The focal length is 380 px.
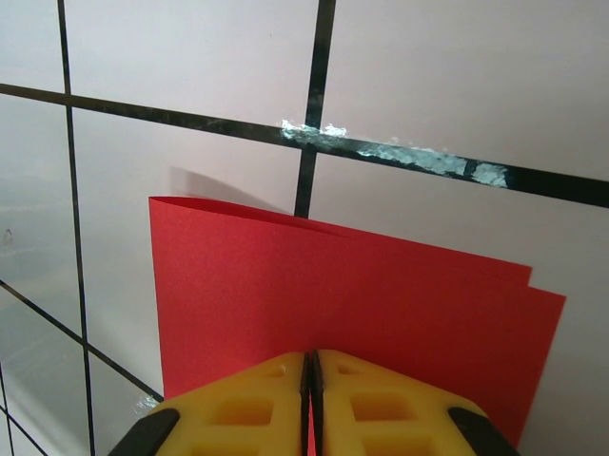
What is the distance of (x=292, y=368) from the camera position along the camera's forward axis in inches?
3.09

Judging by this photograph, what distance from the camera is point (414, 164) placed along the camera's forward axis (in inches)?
2.81

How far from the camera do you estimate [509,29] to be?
59mm

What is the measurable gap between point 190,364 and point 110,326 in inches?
1.94

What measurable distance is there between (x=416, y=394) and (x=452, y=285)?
21 millimetres

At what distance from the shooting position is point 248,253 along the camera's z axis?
9.5 centimetres

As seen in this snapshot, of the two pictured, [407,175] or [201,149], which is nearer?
[407,175]

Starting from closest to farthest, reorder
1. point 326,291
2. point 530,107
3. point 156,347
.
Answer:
point 530,107
point 326,291
point 156,347

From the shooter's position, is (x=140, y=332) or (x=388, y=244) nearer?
(x=388, y=244)

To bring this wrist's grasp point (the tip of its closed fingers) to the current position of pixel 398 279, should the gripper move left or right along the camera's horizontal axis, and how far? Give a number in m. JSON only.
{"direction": "right", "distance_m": 0.017}

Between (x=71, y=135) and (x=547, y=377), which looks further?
(x=71, y=135)

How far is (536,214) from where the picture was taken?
62 millimetres

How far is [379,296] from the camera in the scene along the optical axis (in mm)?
81

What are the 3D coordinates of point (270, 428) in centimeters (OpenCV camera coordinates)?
(-0.5, 3.1, 5.8)

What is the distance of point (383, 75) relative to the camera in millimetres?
71

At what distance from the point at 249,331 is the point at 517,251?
6.7 cm

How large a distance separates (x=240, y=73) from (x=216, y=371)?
0.084 m

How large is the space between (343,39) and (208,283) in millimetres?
70

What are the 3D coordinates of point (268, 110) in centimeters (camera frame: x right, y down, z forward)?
(-0.8, -2.8, 8.7)

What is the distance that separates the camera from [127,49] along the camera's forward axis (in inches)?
4.25

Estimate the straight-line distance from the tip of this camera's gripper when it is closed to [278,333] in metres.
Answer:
0.012

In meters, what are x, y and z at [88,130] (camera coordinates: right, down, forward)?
(-0.073, -0.035, 0.127)

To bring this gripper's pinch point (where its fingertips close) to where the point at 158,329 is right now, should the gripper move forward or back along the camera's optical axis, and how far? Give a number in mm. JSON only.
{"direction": "forward", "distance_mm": 36}

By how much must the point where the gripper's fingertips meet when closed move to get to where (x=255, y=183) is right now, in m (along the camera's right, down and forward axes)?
(-0.014, -0.046, 0.000)

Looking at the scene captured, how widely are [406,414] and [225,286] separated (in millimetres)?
55

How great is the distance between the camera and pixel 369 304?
82 millimetres

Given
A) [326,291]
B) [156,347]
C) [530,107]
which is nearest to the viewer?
[530,107]
